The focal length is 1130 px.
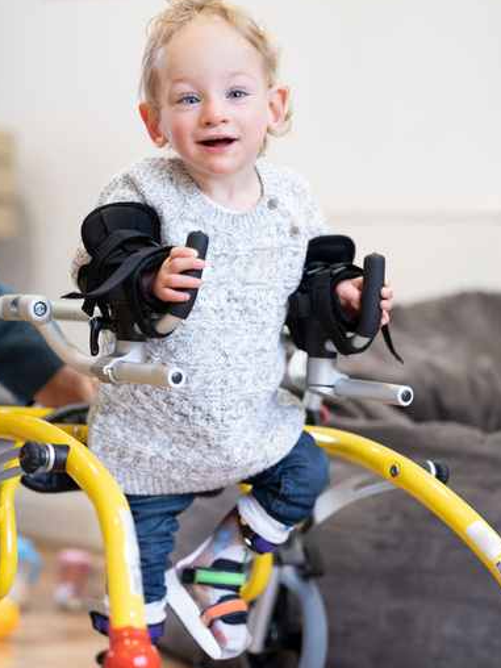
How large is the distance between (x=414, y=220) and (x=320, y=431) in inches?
52.1

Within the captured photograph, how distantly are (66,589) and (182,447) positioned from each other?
109 cm

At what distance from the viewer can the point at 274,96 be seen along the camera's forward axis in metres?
1.19

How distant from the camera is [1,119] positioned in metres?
3.22

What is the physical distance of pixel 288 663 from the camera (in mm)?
1528

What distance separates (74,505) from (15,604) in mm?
951

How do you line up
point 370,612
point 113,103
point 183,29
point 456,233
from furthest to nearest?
point 113,103 → point 456,233 → point 370,612 → point 183,29

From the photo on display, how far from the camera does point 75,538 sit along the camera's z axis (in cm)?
293

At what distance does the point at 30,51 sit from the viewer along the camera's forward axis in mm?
3170

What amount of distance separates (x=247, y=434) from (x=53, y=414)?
25cm

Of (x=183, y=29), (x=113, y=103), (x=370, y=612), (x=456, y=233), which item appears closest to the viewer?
(x=183, y=29)

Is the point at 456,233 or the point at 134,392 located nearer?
the point at 134,392

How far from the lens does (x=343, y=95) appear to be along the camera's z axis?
2.68m

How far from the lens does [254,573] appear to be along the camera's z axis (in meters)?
1.41

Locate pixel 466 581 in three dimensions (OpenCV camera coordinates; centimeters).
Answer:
(30, 35, 158)

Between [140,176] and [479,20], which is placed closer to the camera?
[140,176]

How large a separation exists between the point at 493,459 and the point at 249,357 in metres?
0.60

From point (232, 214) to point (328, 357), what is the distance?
19 centimetres

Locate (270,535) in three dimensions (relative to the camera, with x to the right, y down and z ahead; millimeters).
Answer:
(22, 225, 1252)

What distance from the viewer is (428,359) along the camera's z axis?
2009mm

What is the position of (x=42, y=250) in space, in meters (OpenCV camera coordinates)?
(-0.57, -0.23, 3.10)

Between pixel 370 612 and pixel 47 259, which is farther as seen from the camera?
pixel 47 259

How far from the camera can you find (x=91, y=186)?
9.86 ft
